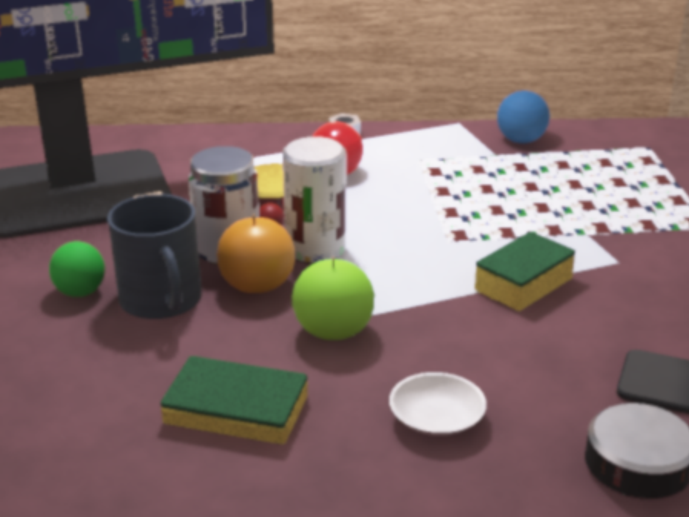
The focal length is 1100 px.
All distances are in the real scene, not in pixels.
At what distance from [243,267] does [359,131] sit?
424mm

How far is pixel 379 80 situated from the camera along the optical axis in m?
1.77

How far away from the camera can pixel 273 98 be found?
1780 mm

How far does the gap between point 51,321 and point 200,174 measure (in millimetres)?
212

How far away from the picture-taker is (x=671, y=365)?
1.01m

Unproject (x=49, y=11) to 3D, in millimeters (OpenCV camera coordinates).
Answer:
(-323, -271, 1205)

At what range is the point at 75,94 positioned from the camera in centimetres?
127.0

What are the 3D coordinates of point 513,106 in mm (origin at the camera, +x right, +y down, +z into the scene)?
(212, -191, 1403)

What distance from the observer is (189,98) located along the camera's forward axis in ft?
5.83

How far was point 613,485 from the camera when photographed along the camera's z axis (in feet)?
2.87

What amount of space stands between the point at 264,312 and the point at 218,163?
165 millimetres

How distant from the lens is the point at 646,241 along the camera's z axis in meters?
1.22

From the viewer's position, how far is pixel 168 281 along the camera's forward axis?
1.07m

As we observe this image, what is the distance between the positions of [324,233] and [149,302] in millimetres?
201

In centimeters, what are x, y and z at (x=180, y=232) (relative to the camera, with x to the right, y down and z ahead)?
(-15.8, -2.5, 105.8)

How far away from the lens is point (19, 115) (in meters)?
1.79
